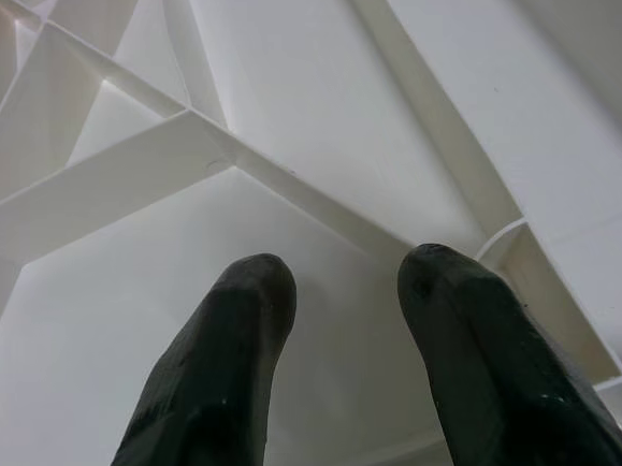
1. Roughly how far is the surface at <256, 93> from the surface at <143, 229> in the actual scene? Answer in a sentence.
Going straight from the surface at <256, 93> to the surface at <143, 229> covers 2.6 inches.
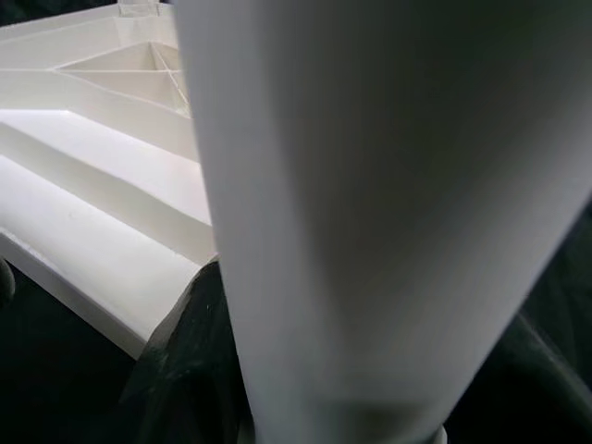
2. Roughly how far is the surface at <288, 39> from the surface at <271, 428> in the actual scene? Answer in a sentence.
Going straight from the surface at <288, 39> to the surface at <271, 428> covers 2.4 inches.
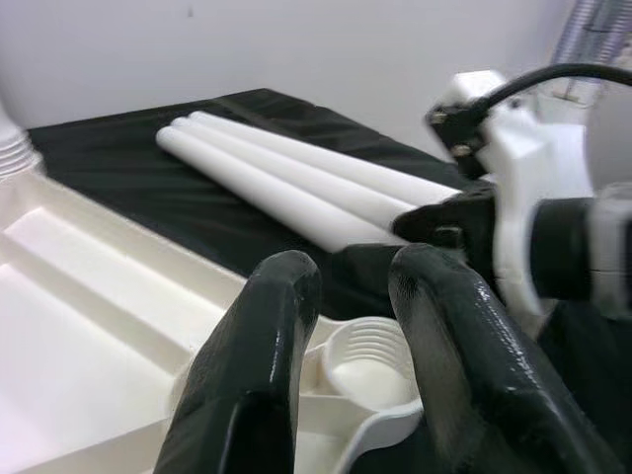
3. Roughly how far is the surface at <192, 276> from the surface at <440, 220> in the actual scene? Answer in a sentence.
Going straight from the surface at <192, 276> to the surface at <440, 220> covers 6.1 inches.
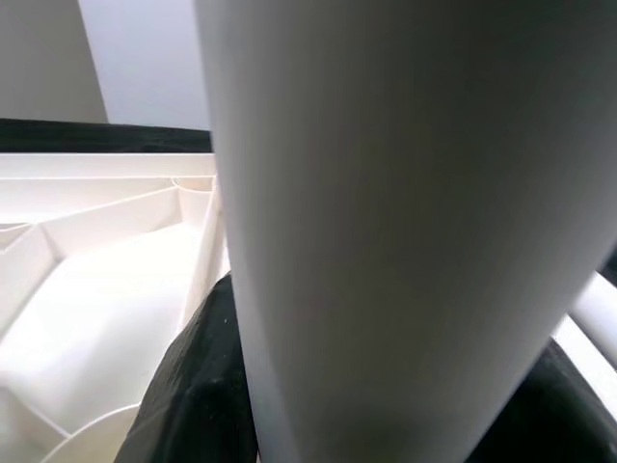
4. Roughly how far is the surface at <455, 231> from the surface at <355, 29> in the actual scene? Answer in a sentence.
Going straight from the surface at <455, 231> to the surface at <355, 29> covers 1.0 inches.
